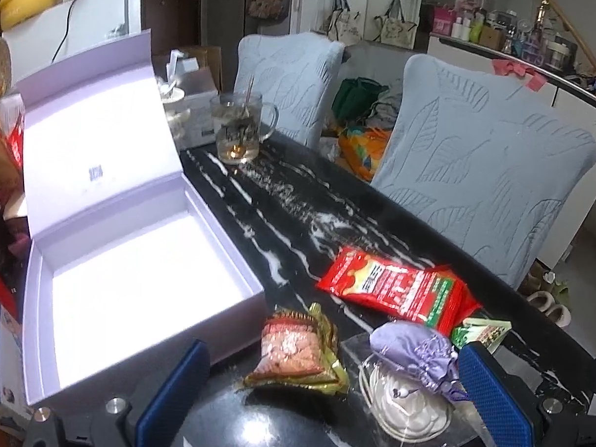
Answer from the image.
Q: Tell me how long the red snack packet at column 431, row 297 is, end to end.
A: 15.2 cm
